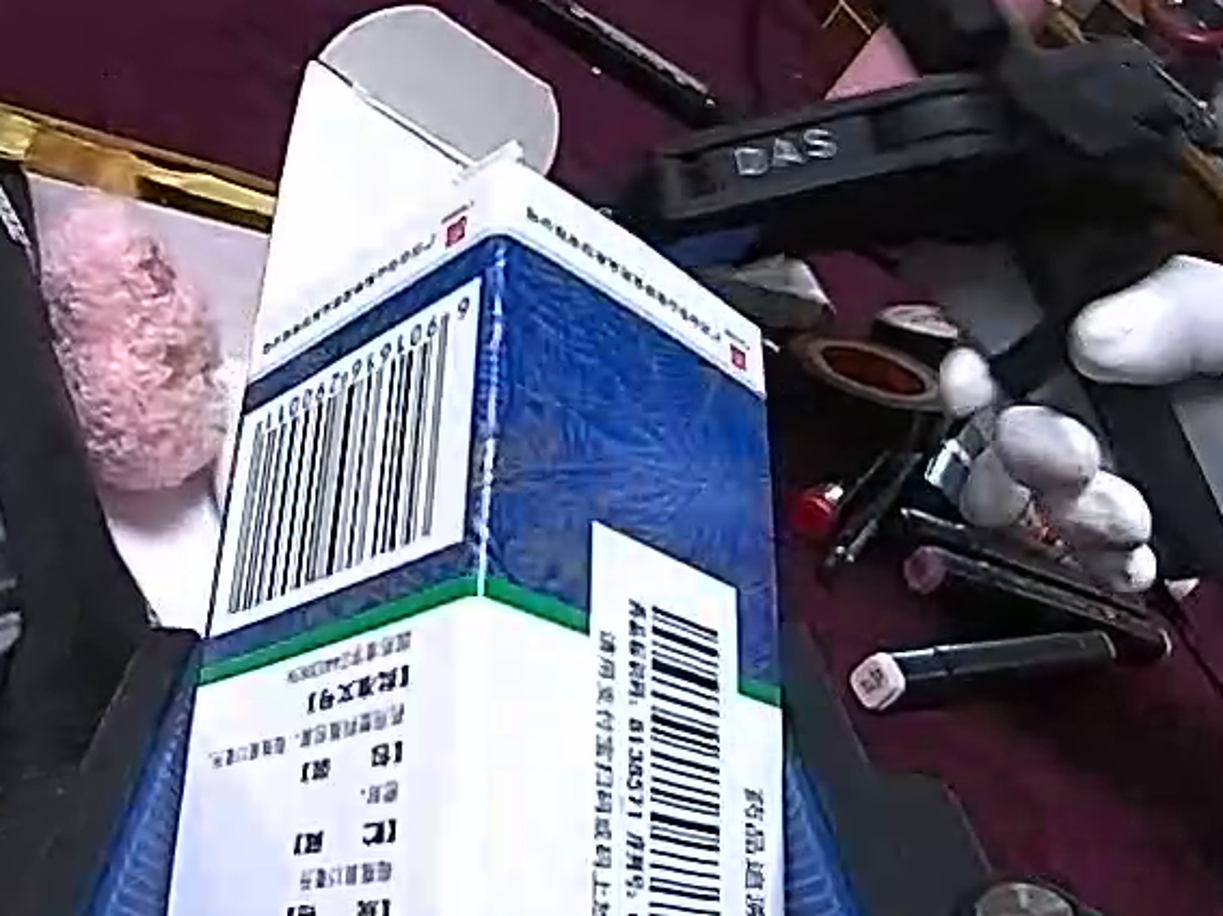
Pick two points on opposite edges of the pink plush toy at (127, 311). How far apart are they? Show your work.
Actual size ≈ 5.5 cm
Opposite edges: (98, 201), (174, 485)
Apparent size = sqrt((174 - 98)^2 + (485 - 201)^2) = 294 px
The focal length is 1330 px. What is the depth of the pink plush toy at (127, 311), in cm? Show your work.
Depth = focal length * actual size / apparent size = 1330 * 5.5 / 294 = 24.9 cm
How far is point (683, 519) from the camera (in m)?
0.106
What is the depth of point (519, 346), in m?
0.103
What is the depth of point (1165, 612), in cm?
48.7
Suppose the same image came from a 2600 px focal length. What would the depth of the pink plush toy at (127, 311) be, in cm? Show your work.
Depth = focal length * actual size / apparent size = 2600 * 5.5 / 294 = 48.6 cm
